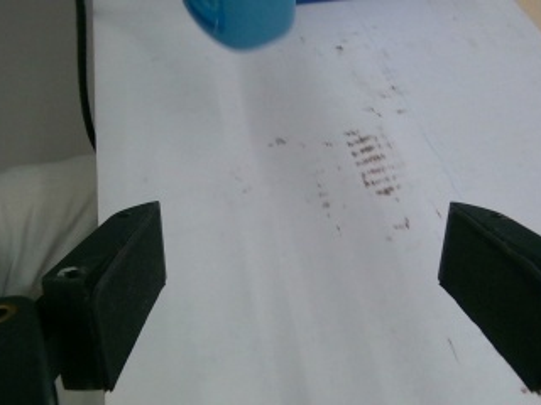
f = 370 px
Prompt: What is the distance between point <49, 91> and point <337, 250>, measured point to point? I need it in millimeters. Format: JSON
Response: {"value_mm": 1259}

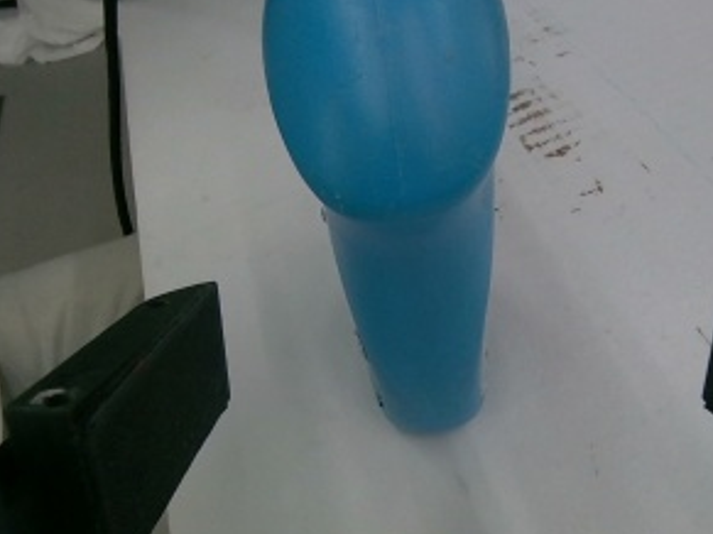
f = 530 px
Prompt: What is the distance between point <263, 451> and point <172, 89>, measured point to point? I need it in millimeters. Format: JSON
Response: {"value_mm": 275}

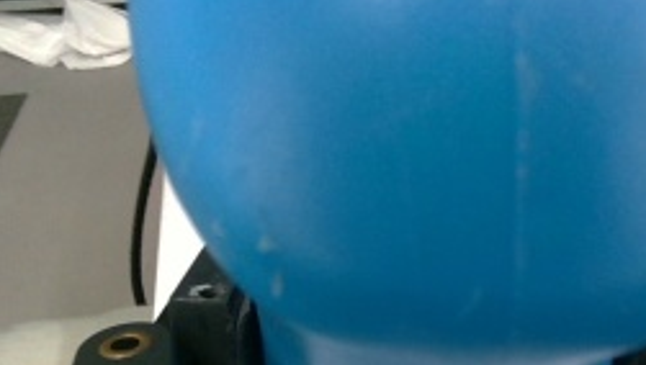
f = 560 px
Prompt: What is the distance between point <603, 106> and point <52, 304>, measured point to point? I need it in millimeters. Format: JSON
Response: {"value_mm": 1254}

